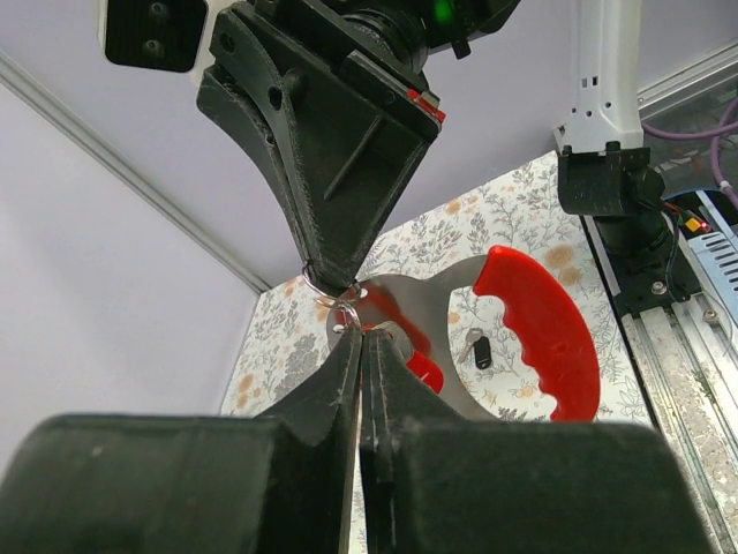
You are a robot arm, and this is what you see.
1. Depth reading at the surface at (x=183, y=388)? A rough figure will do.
853 millimeters
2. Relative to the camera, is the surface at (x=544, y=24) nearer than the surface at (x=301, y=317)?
Yes
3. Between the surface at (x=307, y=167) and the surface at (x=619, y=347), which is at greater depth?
The surface at (x=619, y=347)
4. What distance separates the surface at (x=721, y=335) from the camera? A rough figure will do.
417 millimeters
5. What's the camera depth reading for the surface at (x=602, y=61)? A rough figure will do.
413 millimeters
